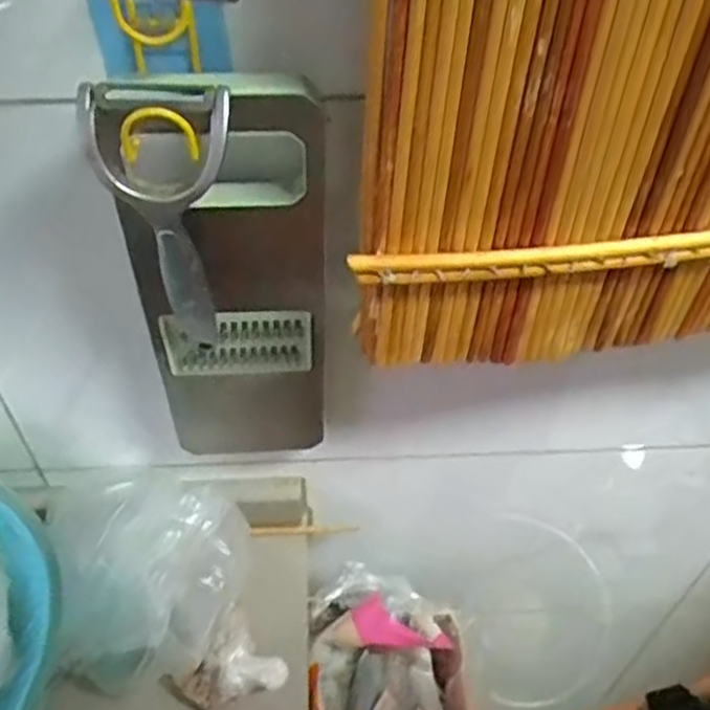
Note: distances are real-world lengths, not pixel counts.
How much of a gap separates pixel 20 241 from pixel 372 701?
0.44 m

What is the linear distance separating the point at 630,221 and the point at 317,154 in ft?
0.47

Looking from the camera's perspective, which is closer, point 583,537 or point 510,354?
point 510,354

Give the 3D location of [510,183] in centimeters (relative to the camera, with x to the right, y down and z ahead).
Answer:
(6.6, -7.2, 31.5)

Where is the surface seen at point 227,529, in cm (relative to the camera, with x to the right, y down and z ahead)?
(-9.1, 12.5, 53.8)

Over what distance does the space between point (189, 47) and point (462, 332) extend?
7.25 inches

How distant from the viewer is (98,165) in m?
0.31

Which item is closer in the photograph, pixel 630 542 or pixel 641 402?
pixel 641 402

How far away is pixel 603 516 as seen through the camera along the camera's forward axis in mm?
698

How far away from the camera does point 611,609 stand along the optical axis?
0.83 meters

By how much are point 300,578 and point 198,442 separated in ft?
0.51

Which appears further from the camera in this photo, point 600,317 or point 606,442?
point 606,442

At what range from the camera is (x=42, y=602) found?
46.5 cm

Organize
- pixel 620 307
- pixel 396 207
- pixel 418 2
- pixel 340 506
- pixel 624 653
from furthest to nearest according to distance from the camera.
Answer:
pixel 624 653 > pixel 340 506 > pixel 620 307 > pixel 396 207 > pixel 418 2

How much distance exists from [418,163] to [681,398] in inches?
13.10

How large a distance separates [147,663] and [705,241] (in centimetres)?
40.0

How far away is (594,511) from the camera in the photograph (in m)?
0.69

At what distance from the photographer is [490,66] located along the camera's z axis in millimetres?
277

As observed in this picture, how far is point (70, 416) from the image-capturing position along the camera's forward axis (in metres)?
0.52

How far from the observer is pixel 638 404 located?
543 millimetres

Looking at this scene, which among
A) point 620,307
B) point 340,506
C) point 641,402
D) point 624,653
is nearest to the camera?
point 620,307

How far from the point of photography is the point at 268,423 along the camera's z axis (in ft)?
1.66

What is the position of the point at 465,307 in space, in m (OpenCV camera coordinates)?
(0.053, -0.023, 0.362)
